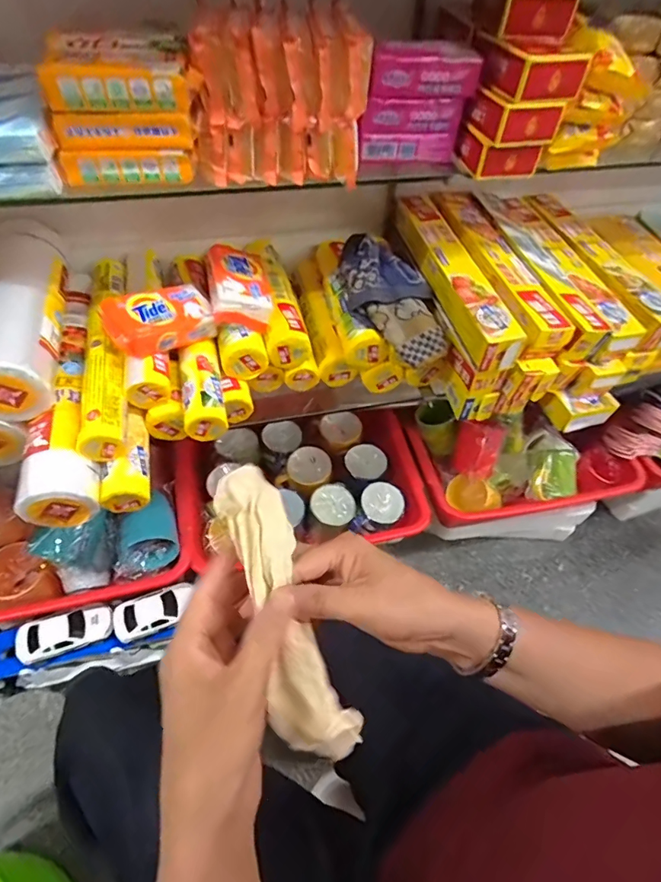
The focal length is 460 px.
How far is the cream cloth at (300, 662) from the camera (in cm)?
29.7
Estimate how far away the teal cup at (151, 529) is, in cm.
75.9
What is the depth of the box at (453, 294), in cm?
59.6
